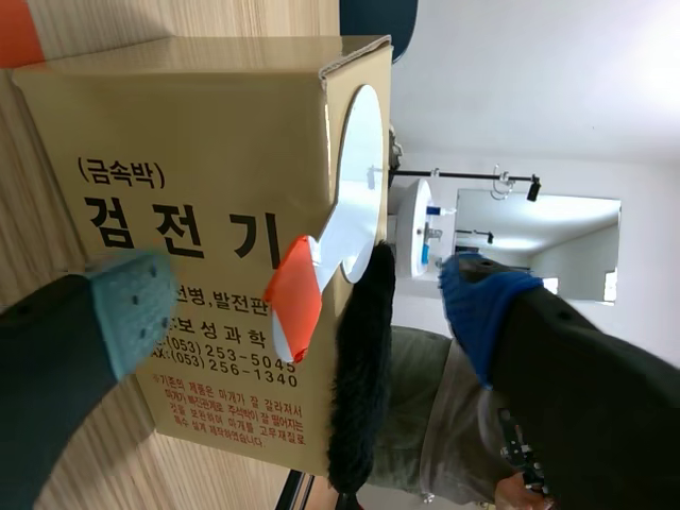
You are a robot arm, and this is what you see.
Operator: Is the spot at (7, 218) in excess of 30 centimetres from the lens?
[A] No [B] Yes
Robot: A
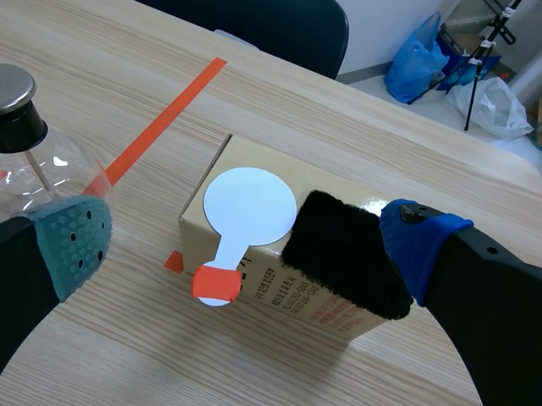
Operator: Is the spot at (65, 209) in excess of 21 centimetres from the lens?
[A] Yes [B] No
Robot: B
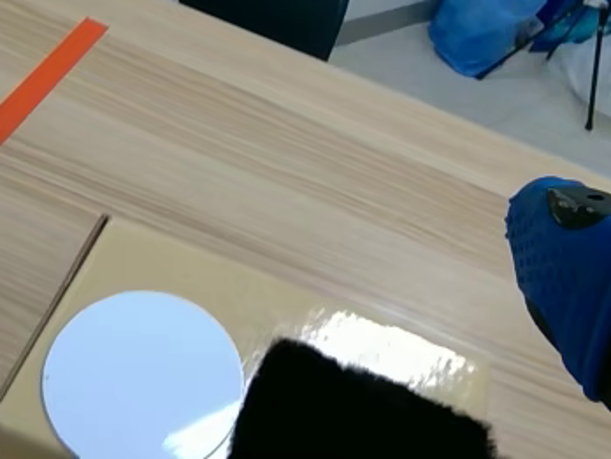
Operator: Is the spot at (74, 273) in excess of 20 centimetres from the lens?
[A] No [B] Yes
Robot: B
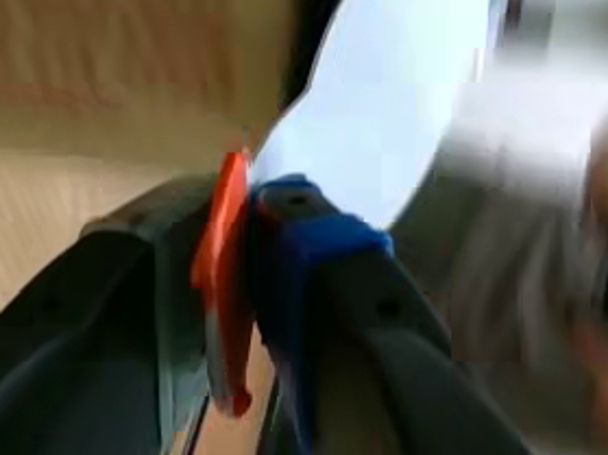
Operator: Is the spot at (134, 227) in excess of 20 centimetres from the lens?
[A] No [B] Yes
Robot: A
